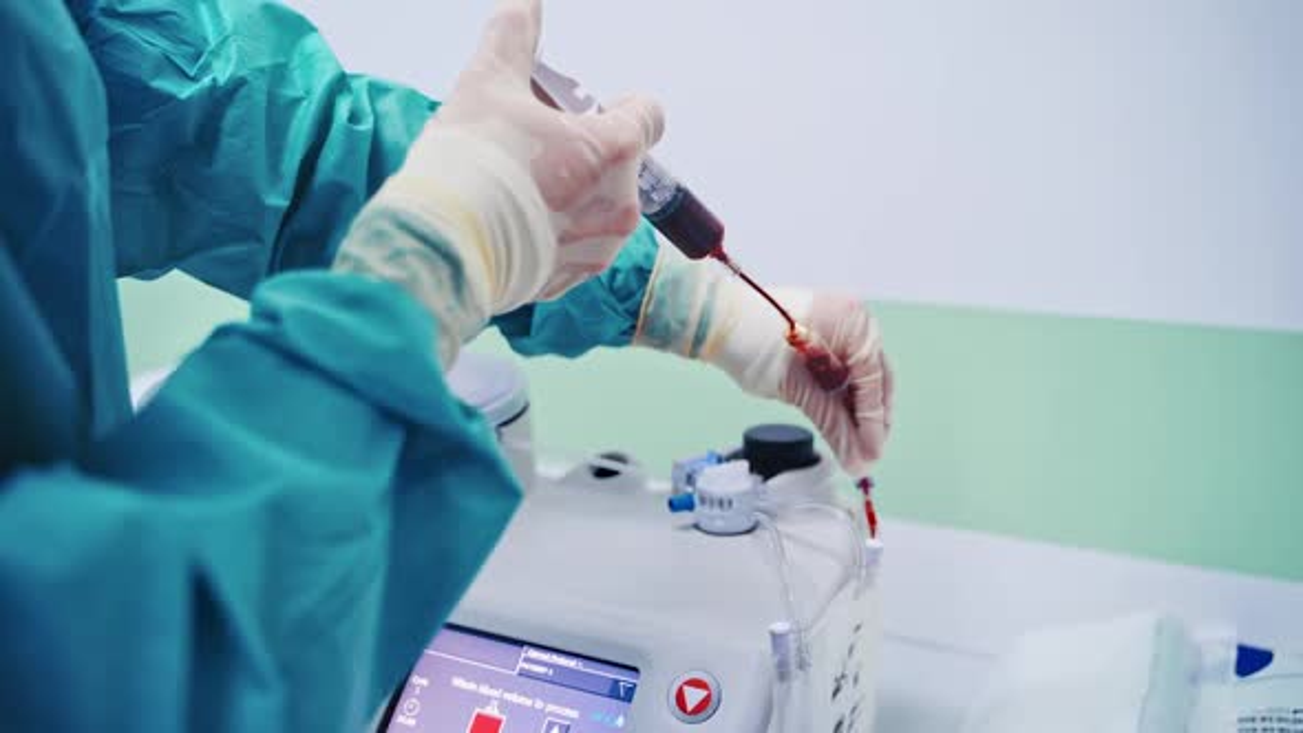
Prompt: Distance of the white latex glove at 767,352 from the lens? Reply in plain English.
Response: The camera is 92.5 centimetres from the white latex glove at 767,352.

Prompt: Of the syringe and the spot at pixel 367,38, which lies nearer to the camera? Reply in plain English.
Response: Should be the syringe.

Prompt: Tell me the distance from the camera to the spot at pixel 270,367. Reply in plain English.
Response: It's roughly 55.4 centimetres from the lens.

Prompt: Say the depth of the spot at pixel 886,263. Reply in plain English.
Response: I'd say 102.3 centimetres.

Prompt: Give the depth of the spot at pixel 619,301 relative to the camera. Reply in plain English.
Response: Somewhere near 90.9 centimetres.

Prompt: I need the actual distance from the syringe at 694,228 to the white latex glove at 767,352, not the on-screen one. Reply in plain English.
Response: They're about 13.6 centimetres apart.

